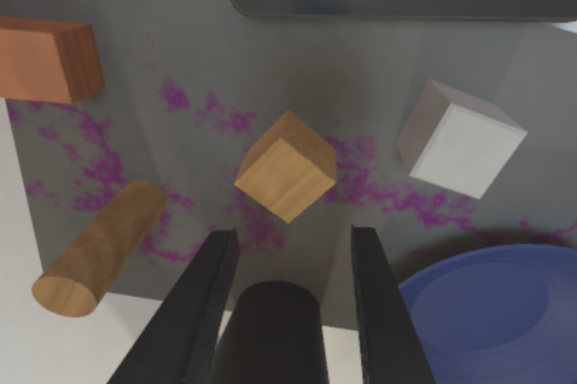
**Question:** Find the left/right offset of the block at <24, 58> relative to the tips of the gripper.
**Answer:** 10.0 cm to the left

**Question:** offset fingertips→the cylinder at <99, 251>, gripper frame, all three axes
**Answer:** 8.0 cm to the left, 3.1 cm down, 2.7 cm forward

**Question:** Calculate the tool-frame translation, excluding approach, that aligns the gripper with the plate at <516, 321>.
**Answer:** 13.3 cm to the right, 13.7 cm down

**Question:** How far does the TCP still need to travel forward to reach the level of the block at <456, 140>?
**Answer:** about 4.1 cm

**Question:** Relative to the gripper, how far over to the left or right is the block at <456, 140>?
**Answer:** 5.8 cm to the right

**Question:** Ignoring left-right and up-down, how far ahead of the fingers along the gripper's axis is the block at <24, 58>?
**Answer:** about 5.3 cm

